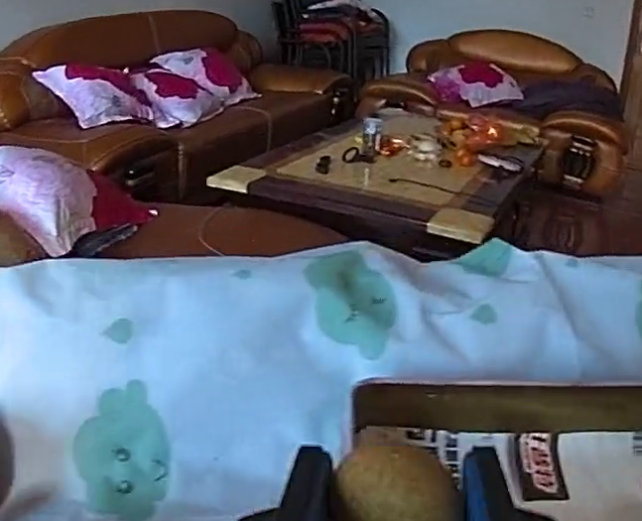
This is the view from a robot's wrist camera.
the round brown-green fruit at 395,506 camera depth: 10 cm
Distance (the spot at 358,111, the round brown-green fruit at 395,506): 356 cm
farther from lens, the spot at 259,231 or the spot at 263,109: The spot at 263,109
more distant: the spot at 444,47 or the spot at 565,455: The spot at 444,47
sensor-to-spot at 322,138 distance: 214 cm
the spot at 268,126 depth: 285 cm
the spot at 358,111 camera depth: 354 cm
